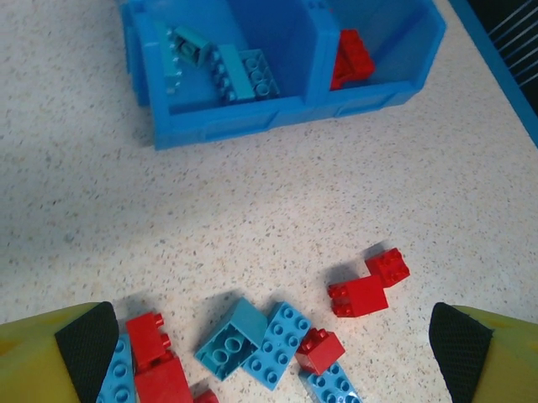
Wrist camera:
> To get the red lego near (360, 296) sliding away from the light blue lego near (229, 342), which side of it do I hit, left or right, camera view?
left
> Scanning the photo from the right edge inward, does the light blue lego near (229, 342) show up later than the red lego near (360, 296)?
yes
